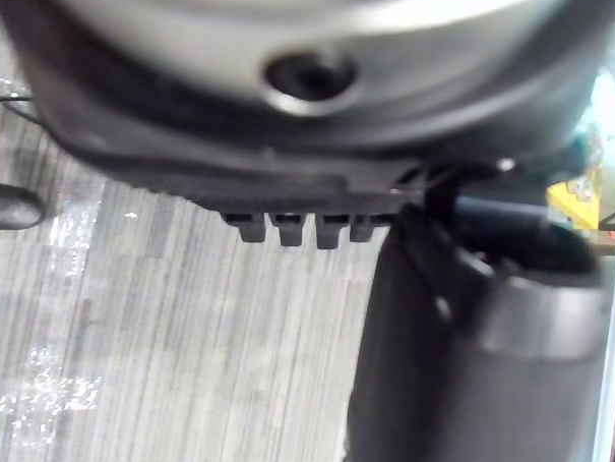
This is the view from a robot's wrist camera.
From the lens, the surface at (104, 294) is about 58.4 cm away.
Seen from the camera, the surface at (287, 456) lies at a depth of 88.0 cm.
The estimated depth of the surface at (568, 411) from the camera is 3.9 cm.
